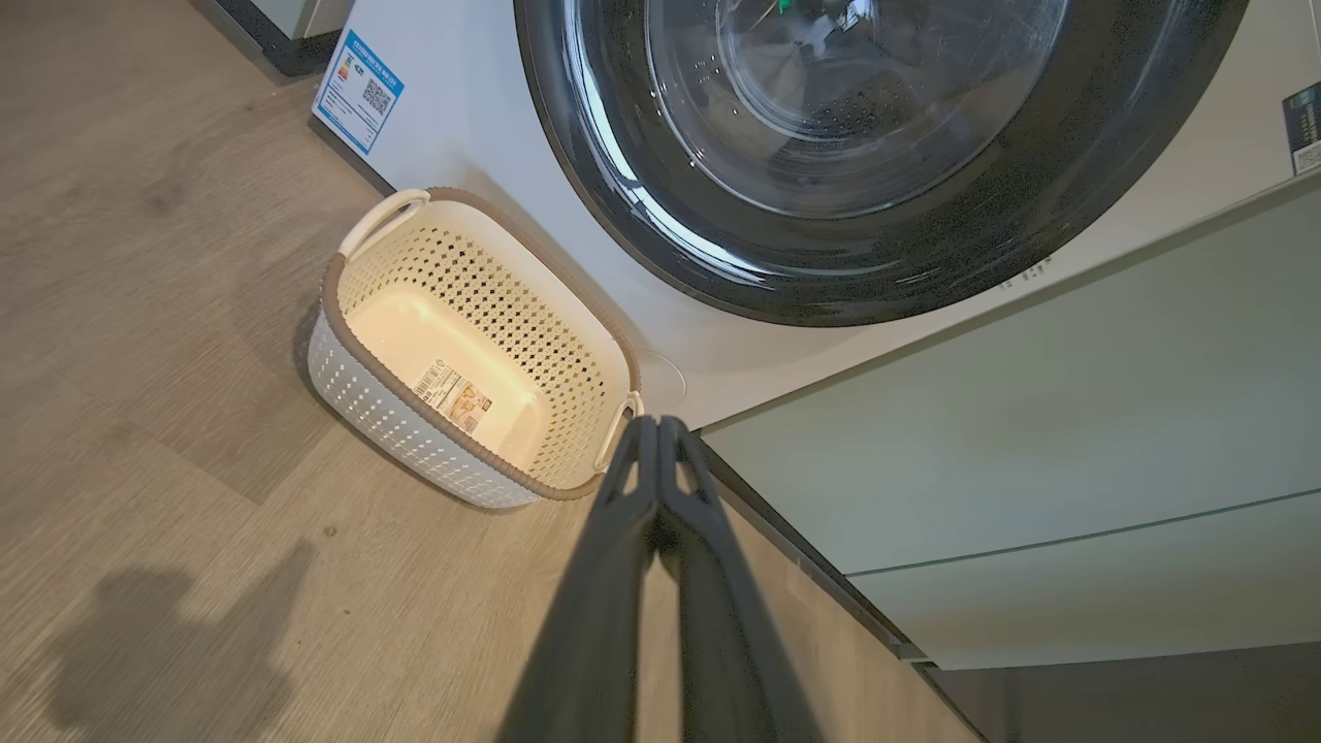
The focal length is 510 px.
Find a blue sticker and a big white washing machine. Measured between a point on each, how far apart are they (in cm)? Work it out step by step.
Blue sticker: at (364, 89), depth ≈ 52.3 cm
Big white washing machine: at (818, 171), depth ≈ 44.9 cm
Difference in the image plane ≈ 46.8 cm
Depth difference = 52.3 − 44.9 = 7.4 cm
Distance = √(difference in the image plane² + depth difference²) = √(46.8² + 7.4²) = 47.4 cm
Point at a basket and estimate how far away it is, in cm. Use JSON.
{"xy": [470, 364], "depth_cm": 60.3}
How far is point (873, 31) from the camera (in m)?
0.382
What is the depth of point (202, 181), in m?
0.486
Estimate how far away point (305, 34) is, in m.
0.498
